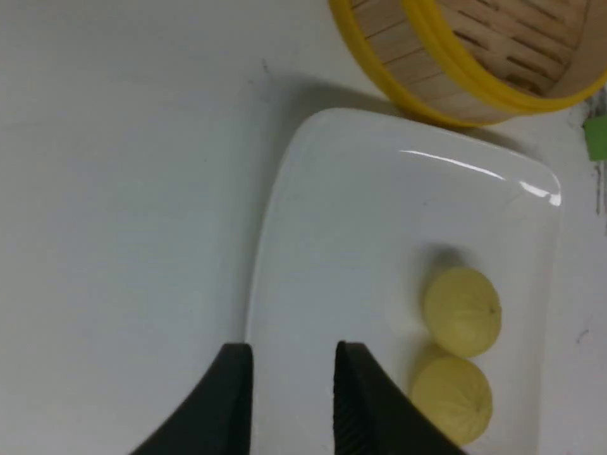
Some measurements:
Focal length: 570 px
The spot at pixel (406, 314) is farther from the camera than the spot at pixel (160, 310) by 8.4 centimeters.
Of the spot at pixel (520, 42) and the spot at pixel (368, 391), the one nearer the lens is the spot at pixel (368, 391).
Of the spot at pixel (69, 46) and the spot at pixel (275, 174), the one sitting further away is the spot at pixel (275, 174).
Along the camera's viewing axis, the spot at pixel (49, 133) is 26.1 centimeters out.
Measured in 3D, the distance from the spot at pixel (520, 42) to the spot at pixel (49, 133) is 31.1 centimeters.
The real-world distance between the spot at pixel (160, 310) and the spot at pixel (69, 46) is approximately 13.5 centimeters.
